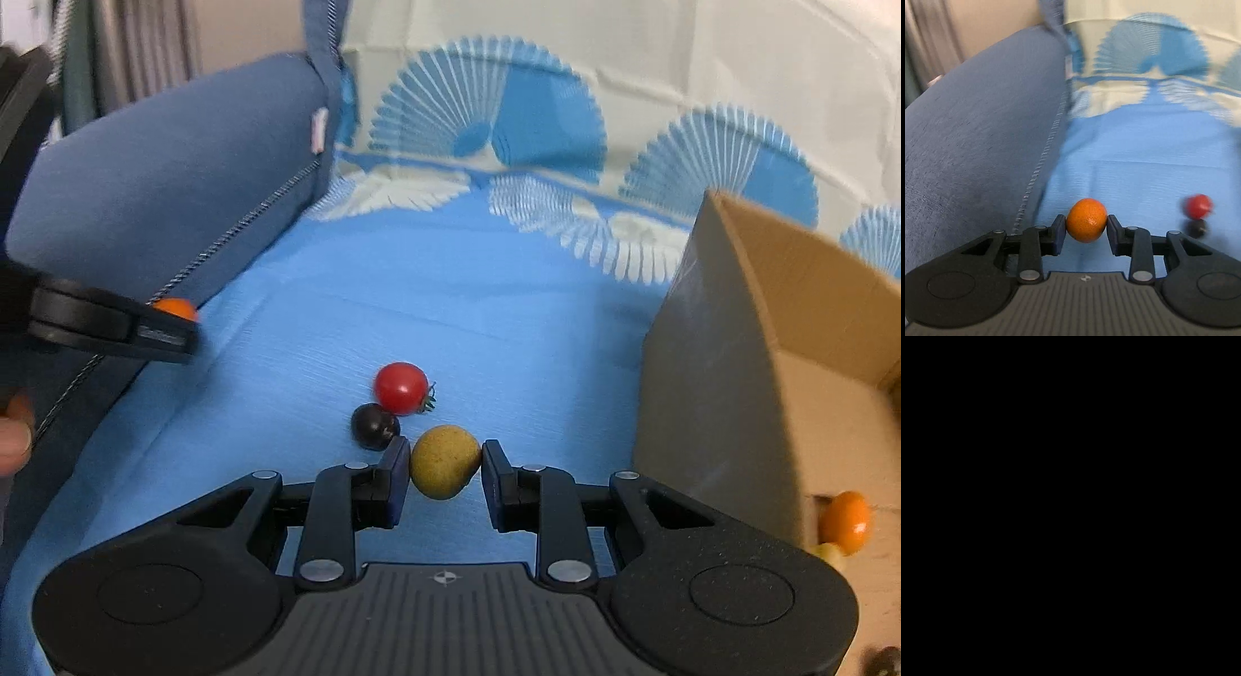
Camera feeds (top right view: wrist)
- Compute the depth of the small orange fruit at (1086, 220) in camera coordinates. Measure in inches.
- 5.4 inches
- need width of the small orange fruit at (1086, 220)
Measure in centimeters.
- 3.0 centimeters
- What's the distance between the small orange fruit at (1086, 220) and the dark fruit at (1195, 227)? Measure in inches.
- 5.5 inches
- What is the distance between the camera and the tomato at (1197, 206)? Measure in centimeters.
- 20.1 centimeters
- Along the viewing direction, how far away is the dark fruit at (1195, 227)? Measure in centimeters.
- 19.0 centimeters
